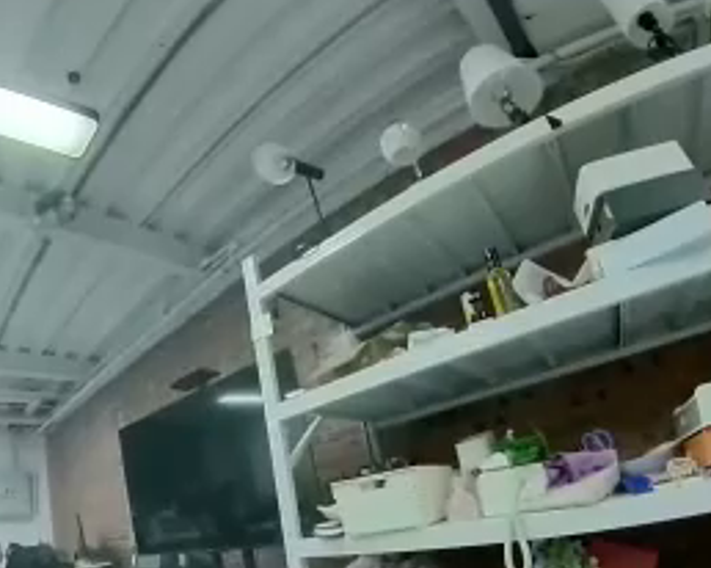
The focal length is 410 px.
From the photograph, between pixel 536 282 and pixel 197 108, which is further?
pixel 197 108

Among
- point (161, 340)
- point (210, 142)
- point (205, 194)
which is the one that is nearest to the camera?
point (210, 142)

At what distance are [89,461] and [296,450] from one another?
10.340ft

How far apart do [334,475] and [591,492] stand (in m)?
1.256

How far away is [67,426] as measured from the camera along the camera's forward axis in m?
3.581

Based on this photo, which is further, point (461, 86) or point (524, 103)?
point (461, 86)

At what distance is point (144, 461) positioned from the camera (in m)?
1.734

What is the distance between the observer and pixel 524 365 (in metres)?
1.281

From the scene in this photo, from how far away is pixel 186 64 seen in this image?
169.6cm

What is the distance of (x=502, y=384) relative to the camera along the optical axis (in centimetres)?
142.9

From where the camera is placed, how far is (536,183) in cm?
119.7

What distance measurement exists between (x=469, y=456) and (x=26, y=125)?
1.791 metres

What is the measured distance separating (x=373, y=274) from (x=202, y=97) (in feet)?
3.769

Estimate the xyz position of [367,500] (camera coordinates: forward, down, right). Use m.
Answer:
(0.916, 0.509, 0.047)

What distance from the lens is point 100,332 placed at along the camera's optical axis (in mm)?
3252

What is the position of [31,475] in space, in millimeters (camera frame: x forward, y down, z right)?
(3489, 1947, -3708)

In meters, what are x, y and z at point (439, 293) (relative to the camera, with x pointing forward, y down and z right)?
(1.687, 0.031, 0.324)

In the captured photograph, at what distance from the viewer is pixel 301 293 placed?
4.850 feet

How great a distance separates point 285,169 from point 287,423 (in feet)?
2.906

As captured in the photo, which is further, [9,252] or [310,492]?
[9,252]

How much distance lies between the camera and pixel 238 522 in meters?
1.375

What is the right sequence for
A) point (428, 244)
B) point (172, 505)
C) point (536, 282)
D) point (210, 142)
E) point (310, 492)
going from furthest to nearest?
point (210, 142)
point (172, 505)
point (428, 244)
point (310, 492)
point (536, 282)

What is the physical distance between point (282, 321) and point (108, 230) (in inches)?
43.59
